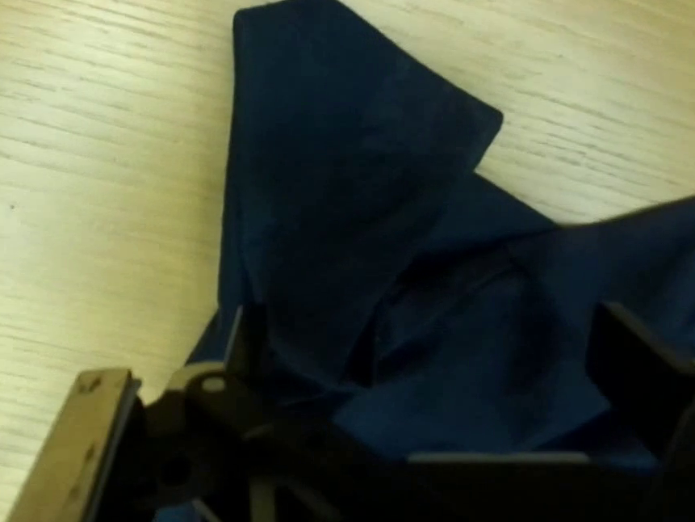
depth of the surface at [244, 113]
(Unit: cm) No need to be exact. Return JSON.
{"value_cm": 20}
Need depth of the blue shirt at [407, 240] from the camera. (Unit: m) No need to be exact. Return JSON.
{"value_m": 0.21}
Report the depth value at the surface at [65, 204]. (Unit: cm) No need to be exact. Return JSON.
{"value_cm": 20}
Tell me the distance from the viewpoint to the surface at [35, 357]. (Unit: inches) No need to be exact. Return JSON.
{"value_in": 8}
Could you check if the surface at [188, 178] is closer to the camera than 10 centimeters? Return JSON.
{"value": false}
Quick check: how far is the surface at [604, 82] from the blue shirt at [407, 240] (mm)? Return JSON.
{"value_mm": 92}
